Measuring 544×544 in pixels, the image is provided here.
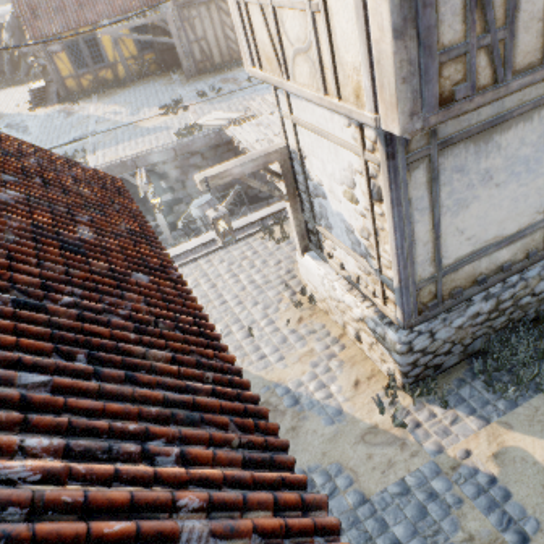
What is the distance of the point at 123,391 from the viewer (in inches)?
132

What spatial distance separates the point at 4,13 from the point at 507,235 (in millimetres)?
47414

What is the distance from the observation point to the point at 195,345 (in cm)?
453

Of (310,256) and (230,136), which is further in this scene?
(230,136)

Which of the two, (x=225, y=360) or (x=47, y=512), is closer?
(x=47, y=512)

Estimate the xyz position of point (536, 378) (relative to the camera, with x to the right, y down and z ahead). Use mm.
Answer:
(3841, 1555, 7126)

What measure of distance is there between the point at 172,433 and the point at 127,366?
0.73 m

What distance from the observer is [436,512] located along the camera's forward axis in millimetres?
5885

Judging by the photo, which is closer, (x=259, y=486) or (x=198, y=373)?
(x=259, y=486)

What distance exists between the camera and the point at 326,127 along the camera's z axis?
23.0ft

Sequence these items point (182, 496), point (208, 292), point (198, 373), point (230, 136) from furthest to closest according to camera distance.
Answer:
point (230, 136) > point (208, 292) > point (198, 373) > point (182, 496)

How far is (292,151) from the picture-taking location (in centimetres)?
851

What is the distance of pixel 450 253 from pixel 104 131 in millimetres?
18770

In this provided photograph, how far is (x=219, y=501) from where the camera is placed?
276cm

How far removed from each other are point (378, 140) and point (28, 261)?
372 centimetres

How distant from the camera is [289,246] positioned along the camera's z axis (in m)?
11.7

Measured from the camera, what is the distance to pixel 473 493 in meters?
5.97

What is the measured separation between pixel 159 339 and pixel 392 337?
391cm

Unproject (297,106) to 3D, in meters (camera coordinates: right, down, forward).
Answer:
(0.38, -2.28, 7.61)

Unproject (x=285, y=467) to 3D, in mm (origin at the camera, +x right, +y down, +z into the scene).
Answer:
(99, 1349, 3417)

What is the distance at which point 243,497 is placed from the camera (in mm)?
2860

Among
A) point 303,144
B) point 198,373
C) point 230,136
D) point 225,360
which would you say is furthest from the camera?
point 230,136

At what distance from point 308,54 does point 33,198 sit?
3453 millimetres
